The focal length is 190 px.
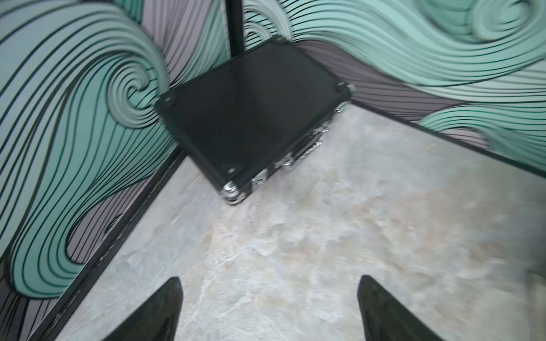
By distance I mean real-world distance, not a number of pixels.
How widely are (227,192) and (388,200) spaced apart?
27.4cm

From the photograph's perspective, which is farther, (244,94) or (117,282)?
(244,94)

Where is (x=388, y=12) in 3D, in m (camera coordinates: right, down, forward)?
(0.200, -0.255, 0.320)

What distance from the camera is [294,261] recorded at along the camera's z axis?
0.917 ft

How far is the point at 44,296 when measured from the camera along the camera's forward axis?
0.257 meters

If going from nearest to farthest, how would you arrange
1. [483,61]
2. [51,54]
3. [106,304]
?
[51,54] < [106,304] < [483,61]

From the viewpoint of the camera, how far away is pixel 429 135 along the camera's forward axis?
400mm

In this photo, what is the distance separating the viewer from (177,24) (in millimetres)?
298

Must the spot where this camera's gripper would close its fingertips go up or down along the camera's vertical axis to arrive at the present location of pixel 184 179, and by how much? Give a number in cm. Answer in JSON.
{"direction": "up", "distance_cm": 4.2}

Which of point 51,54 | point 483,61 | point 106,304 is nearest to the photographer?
point 51,54

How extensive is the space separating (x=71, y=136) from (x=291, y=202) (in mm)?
298

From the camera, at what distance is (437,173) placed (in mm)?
360

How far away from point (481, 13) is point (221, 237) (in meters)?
0.496

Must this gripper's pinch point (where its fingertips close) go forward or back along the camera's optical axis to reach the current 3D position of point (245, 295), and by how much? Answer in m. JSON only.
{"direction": "forward", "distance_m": 0.162}

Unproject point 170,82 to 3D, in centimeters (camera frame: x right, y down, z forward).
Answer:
(-17.0, -14.7, 32.8)

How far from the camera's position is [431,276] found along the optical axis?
28.1 cm

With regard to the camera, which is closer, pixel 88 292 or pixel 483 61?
pixel 88 292

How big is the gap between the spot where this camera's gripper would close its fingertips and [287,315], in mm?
200

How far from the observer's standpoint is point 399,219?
0.317 metres

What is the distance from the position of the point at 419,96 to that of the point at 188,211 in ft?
1.623

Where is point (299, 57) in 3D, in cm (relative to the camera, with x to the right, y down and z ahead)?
(6.0, -21.9, 38.3)

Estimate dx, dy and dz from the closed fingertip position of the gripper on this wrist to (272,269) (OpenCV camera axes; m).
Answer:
(0.005, 0.077, 0.178)

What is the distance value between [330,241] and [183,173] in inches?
10.27

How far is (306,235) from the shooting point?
0.973ft

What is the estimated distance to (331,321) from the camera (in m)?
0.251

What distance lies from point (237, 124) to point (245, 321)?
255 millimetres

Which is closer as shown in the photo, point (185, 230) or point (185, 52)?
point (185, 230)
